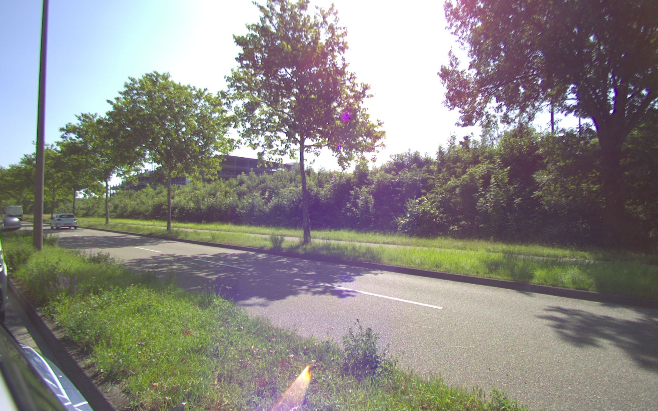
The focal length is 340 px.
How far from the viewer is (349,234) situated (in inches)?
913

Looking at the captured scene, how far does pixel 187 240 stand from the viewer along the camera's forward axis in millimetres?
19206

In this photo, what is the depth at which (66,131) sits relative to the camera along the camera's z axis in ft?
110

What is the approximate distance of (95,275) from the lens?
6.77 meters

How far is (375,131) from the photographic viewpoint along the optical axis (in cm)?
1537

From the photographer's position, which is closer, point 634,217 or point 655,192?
point 655,192

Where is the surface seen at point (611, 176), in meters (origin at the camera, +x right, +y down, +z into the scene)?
(12.38, -1.17, 14.73)

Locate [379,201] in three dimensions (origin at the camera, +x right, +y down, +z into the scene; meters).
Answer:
(4.50, -0.23, 27.87)

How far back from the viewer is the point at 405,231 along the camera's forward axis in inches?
921

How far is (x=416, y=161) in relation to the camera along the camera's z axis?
30134 mm

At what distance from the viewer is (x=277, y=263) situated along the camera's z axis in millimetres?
11353

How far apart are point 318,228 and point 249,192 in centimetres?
1810

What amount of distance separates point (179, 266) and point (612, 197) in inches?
699

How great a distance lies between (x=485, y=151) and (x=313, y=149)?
1539 cm

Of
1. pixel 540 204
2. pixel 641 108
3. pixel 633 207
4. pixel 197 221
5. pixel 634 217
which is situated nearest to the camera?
pixel 641 108

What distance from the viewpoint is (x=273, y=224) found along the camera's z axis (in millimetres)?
32867

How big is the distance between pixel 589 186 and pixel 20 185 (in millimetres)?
70604

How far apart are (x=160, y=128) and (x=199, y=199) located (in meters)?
17.0

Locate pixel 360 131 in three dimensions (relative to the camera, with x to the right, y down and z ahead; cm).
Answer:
(142, -281, 1350)

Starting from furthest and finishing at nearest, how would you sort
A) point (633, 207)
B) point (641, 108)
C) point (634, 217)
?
point (634, 217)
point (633, 207)
point (641, 108)

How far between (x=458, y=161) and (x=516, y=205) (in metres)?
9.35

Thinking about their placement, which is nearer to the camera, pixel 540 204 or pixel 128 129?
pixel 540 204

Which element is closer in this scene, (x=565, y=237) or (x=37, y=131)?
(x=37, y=131)
